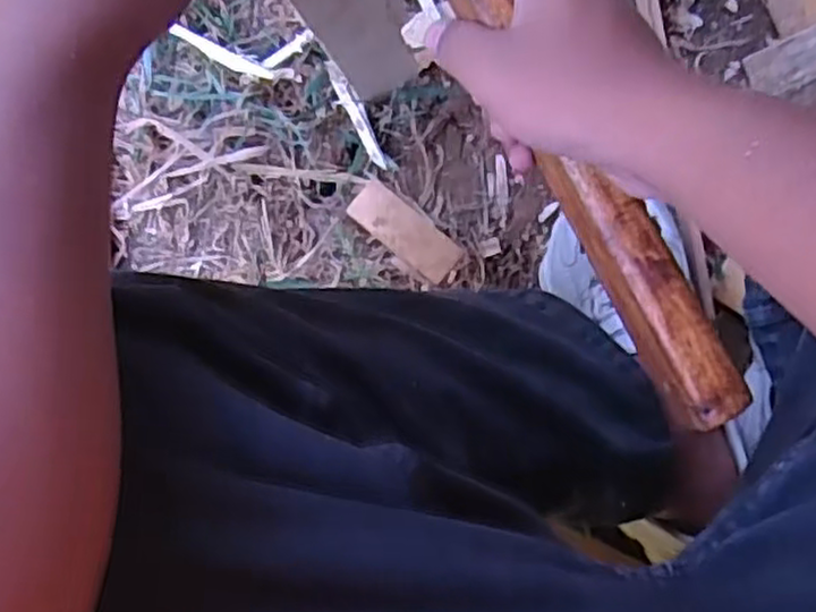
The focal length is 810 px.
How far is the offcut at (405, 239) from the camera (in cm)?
62.7
